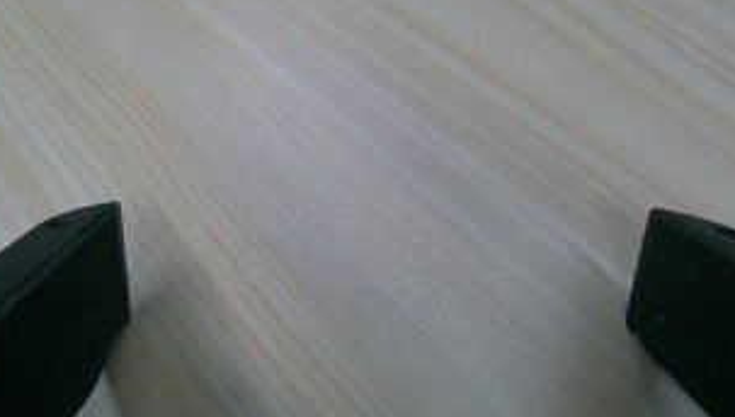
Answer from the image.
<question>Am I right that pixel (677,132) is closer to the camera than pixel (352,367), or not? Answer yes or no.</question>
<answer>No</answer>
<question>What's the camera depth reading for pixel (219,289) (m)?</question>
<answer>Along the camera's viewing axis, pixel (219,289) is 0.099 m out.</answer>
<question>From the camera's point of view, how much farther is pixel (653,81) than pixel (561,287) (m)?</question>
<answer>The offset in depth of pixel (653,81) relative to pixel (561,287) is 0.023 m.</answer>
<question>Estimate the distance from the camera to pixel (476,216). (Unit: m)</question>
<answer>In this image, the depth of pixel (476,216) is roughly 0.109 m.</answer>
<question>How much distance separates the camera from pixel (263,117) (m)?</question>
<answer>From where the picture was taken, pixel (263,117) is about 0.115 m away.</answer>
